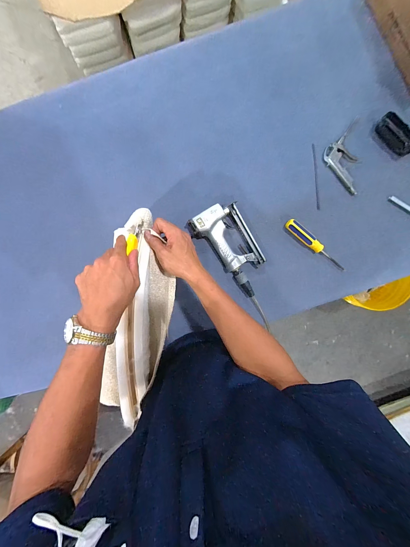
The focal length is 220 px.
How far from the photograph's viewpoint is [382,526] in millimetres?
190

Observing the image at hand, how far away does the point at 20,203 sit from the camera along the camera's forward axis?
578 mm

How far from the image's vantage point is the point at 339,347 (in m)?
1.353

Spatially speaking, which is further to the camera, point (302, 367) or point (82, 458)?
point (302, 367)

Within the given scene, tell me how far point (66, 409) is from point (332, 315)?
1.444m

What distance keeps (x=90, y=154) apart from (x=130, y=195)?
0.147 m

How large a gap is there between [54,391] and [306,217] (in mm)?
633

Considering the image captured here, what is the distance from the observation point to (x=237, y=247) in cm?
58.4

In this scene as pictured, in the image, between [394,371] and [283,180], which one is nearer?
[283,180]

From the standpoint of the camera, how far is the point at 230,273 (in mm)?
591

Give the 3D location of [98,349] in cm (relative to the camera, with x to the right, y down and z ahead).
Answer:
(-14.5, 10.4, 29.3)

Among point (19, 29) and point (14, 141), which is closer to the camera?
point (14, 141)

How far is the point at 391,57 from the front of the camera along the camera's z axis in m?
0.553

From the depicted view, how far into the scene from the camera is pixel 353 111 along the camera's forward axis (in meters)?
0.548

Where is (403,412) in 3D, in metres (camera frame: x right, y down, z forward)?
(1.140, 0.796, 1.238)

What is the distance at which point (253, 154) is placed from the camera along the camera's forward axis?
568 millimetres

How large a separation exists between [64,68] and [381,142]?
5.786 ft

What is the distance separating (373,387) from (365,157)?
1398 mm

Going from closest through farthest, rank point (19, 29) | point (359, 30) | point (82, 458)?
point (82, 458), point (359, 30), point (19, 29)

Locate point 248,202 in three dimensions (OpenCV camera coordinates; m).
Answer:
(0.118, -0.195, 0.588)

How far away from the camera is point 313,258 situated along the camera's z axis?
57.7 cm

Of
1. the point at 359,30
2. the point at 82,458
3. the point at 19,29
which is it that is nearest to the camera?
the point at 82,458

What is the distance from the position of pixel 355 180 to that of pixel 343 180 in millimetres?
32
